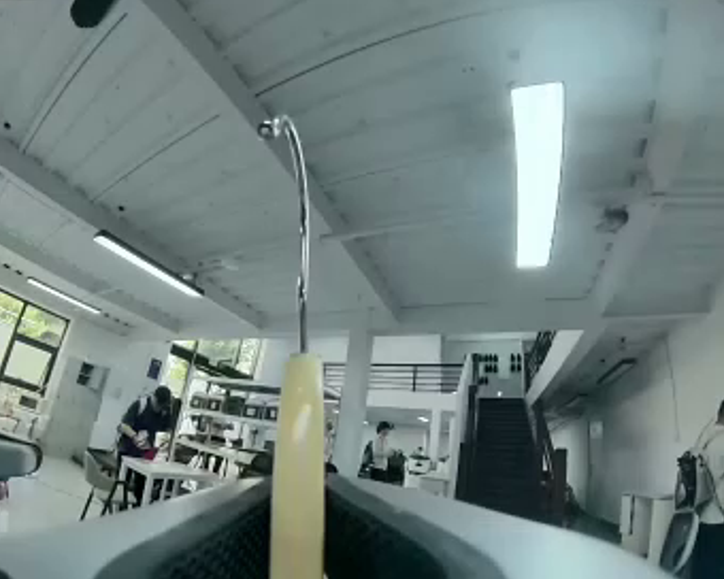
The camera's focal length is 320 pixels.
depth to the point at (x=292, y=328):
13 ft
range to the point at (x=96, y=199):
7 ft
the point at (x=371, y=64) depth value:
4 ft
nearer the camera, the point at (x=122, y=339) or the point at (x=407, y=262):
the point at (x=407, y=262)
